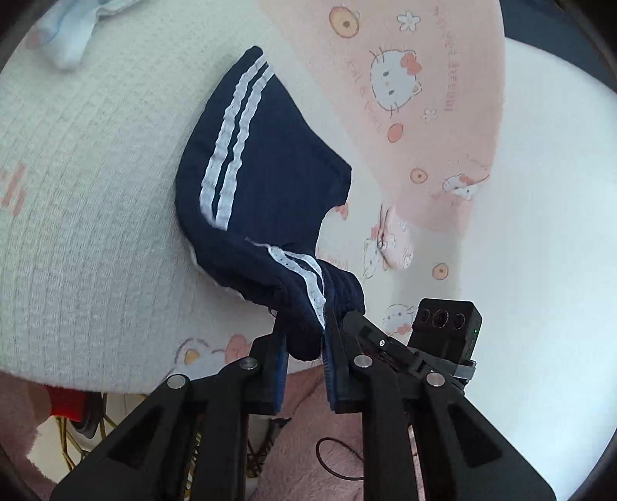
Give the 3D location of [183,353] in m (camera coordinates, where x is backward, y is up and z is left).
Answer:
(-0.142, -0.069, 0.083)

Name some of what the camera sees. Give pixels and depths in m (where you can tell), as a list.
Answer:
- dark blue pants (266, 170): 0.190 m
- white blanket (95, 231)

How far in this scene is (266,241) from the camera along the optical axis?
0.20 metres

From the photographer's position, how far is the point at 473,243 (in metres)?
0.68

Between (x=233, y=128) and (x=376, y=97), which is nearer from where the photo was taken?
(x=233, y=128)

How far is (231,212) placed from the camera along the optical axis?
0.526ft

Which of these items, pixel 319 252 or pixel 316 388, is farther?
pixel 316 388

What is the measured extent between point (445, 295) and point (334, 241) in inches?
21.71

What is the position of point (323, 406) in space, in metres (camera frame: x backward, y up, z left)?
(-0.327, -0.245, -0.034)

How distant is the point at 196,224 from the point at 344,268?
27.6 cm

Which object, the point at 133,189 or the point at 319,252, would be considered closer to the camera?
the point at 133,189

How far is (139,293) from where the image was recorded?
11.3cm

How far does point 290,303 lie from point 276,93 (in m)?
0.19

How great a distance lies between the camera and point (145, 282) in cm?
11.7

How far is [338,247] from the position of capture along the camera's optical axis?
0.35m

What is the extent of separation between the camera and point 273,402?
6.3 cm

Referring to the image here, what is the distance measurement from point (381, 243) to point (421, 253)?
0.933ft

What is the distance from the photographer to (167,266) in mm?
130
